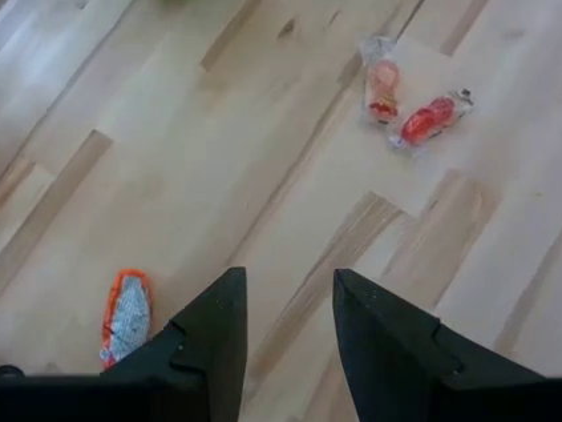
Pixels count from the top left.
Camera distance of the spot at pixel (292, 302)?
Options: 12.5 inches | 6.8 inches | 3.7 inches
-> 12.5 inches
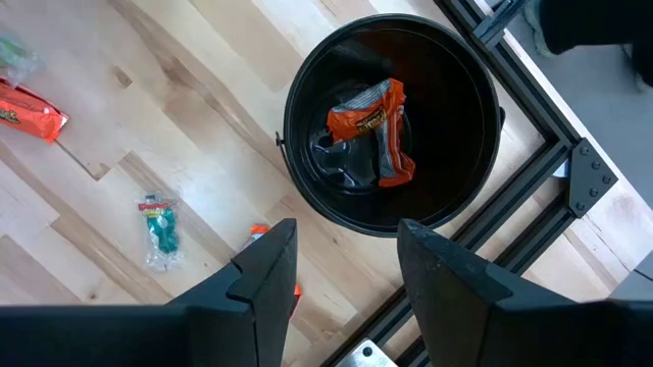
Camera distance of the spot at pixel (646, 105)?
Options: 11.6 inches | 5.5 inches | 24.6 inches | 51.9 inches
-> 51.9 inches
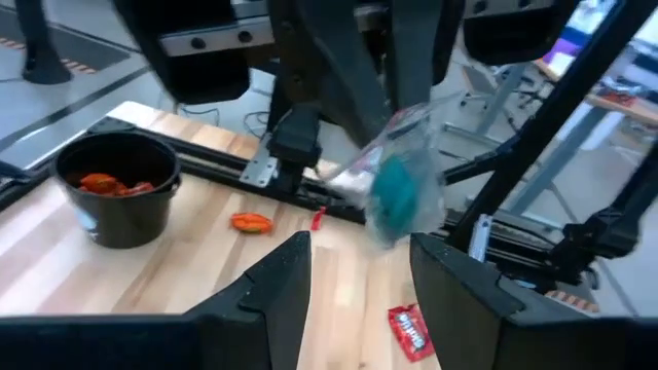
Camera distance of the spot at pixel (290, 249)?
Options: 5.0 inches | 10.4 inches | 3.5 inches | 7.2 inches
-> 3.5 inches
